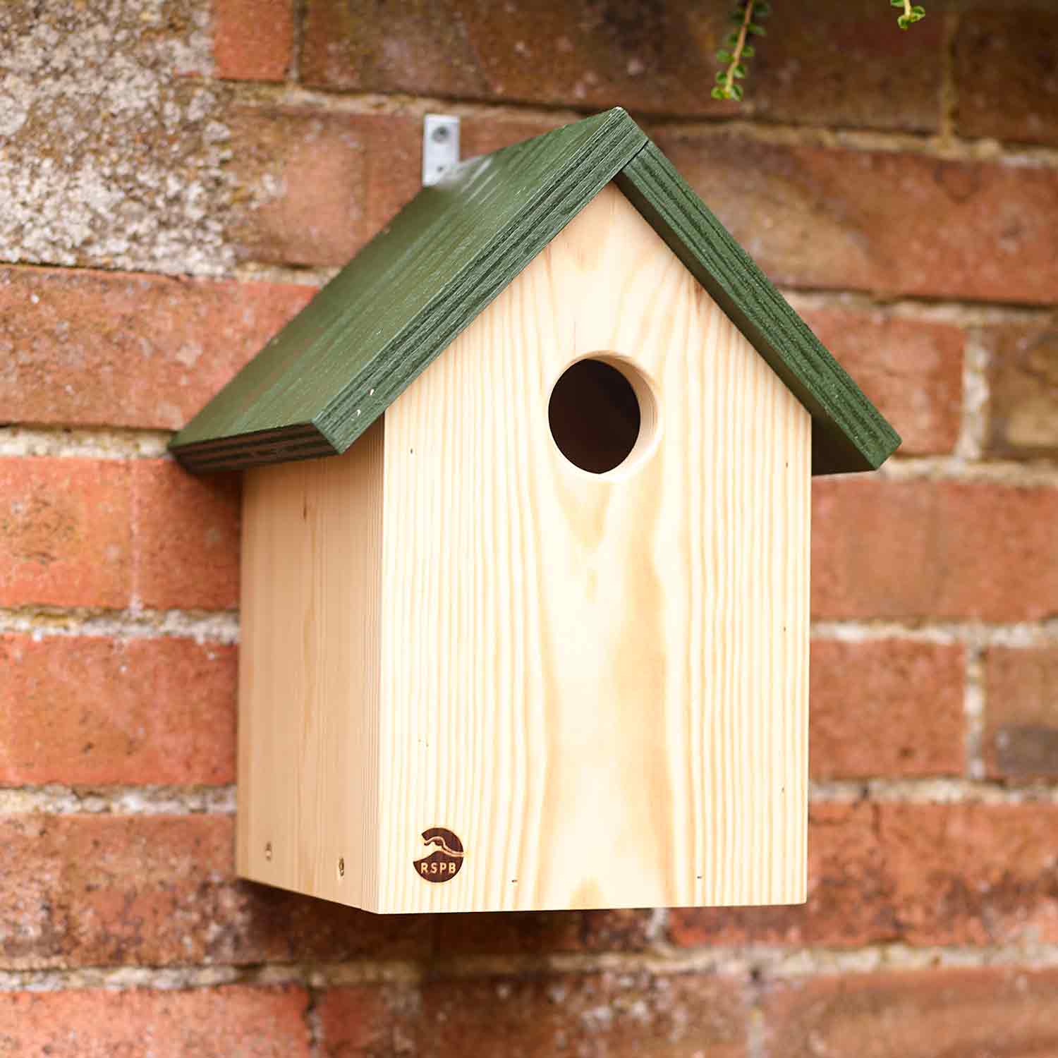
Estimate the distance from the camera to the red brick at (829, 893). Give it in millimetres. 1103
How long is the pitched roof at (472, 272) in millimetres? 206
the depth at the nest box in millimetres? 920
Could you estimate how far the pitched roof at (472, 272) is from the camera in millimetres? 902
